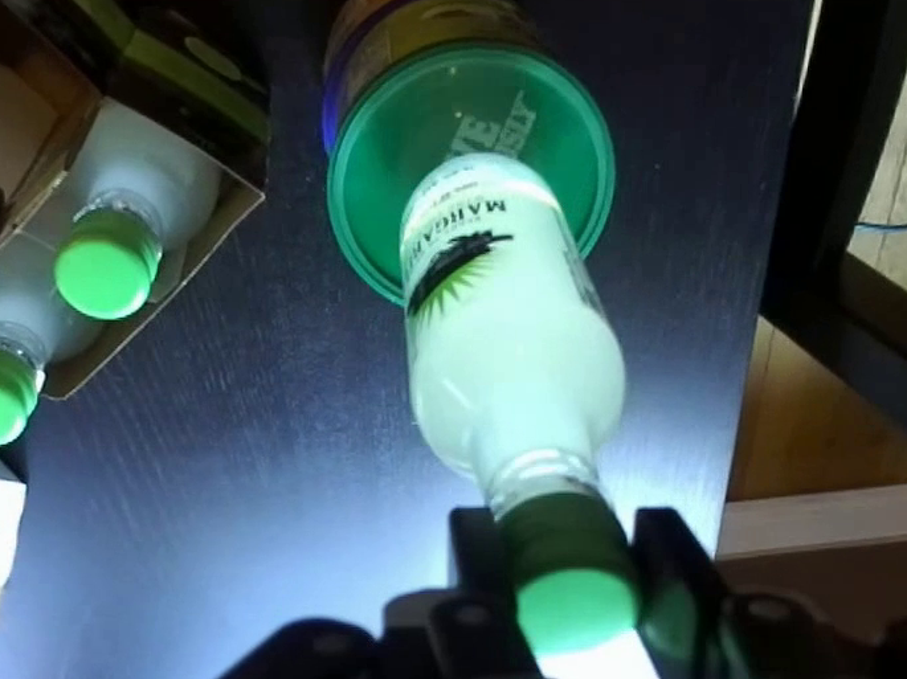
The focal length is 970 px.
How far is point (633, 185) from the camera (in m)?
0.432
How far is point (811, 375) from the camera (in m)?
1.424
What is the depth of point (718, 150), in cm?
42.5
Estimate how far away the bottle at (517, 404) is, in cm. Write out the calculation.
Physical size ~ 4.5 cm
Edge pixels: (413, 412), (623, 396)
Size in pixels = sqrt((623 - 413)**2 + (412 - 396)**2) = 211 px
Depth = focal length * physical size / size in pixels = 970 * 4.5 / 211 = 20.7 cm
